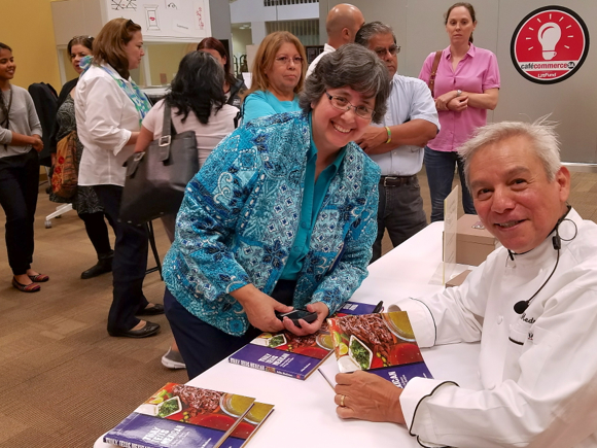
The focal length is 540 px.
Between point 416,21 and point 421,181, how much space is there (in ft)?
7.80

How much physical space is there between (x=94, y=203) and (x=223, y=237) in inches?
111

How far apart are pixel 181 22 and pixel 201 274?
666cm

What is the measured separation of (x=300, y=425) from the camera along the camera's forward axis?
1039 mm

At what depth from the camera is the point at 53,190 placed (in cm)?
405

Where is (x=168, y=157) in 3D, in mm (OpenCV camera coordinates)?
(-527, -271, 2184)

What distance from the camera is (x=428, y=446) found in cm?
96

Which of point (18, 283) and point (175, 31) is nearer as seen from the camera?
point (18, 283)

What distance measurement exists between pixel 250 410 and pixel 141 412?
0.68 ft

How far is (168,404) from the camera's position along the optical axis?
3.46 ft

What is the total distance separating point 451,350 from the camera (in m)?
1.32

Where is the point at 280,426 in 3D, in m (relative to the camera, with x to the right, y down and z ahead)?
(-0.03, 0.39, 1.04)

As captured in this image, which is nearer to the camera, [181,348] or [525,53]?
[181,348]

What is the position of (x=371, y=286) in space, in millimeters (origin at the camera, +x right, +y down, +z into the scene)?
(235, 203, 1730)

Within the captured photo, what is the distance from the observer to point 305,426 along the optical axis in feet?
3.40

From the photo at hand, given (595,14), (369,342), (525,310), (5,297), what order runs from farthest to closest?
(595,14), (5,297), (369,342), (525,310)

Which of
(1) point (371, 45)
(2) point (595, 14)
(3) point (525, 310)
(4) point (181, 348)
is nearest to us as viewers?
(3) point (525, 310)

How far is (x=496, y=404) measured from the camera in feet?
2.92

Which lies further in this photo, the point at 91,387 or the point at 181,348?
the point at 91,387

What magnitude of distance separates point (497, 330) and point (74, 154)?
3.63m

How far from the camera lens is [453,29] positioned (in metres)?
3.56

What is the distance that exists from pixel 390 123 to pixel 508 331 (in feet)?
5.17

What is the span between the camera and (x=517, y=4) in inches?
275
